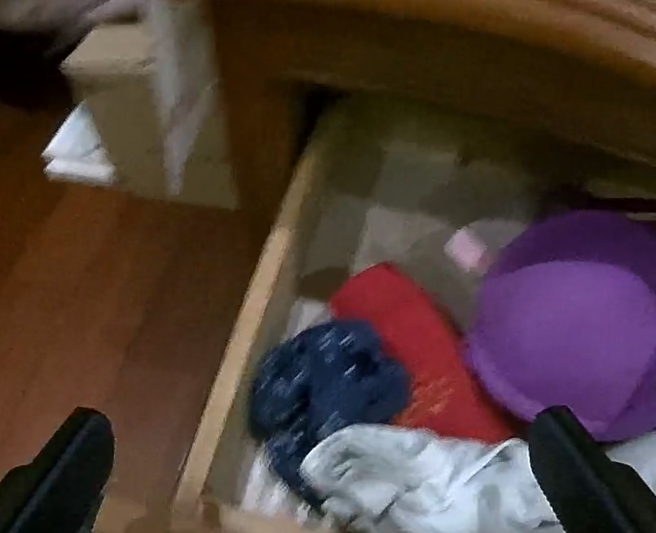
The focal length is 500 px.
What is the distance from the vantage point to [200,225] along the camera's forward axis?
665 millimetres

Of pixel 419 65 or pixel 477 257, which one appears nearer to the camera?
pixel 419 65

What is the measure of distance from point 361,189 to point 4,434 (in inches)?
20.27

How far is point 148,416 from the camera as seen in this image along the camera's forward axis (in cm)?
52.7

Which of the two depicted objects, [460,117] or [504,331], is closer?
[504,331]

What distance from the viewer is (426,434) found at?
18.8 centimetres

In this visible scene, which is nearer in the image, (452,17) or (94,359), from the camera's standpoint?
(452,17)

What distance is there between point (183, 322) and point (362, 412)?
40.5 centimetres

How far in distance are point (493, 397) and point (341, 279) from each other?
13.0cm

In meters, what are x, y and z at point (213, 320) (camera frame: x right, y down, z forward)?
(-0.138, 0.065, 0.592)

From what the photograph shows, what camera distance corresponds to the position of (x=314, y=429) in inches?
9.20

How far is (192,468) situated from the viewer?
20.0 centimetres

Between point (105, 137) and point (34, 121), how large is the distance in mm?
334

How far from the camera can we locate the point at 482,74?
190 mm

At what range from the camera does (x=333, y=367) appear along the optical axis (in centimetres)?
23.4

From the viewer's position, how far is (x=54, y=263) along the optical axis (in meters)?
0.628

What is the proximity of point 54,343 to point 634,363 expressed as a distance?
61.5cm

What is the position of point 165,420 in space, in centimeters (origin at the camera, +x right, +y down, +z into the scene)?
(-18.3, 17.3, 52.6)

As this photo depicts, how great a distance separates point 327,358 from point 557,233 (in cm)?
13.3

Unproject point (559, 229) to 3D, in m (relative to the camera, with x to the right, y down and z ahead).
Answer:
(0.120, -0.019, 0.242)

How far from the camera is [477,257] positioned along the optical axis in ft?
0.847

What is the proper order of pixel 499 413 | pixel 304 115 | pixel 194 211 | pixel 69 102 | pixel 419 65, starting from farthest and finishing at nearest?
pixel 69 102
pixel 194 211
pixel 304 115
pixel 499 413
pixel 419 65

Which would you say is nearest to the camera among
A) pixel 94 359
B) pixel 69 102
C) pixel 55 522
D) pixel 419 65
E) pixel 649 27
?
pixel 55 522
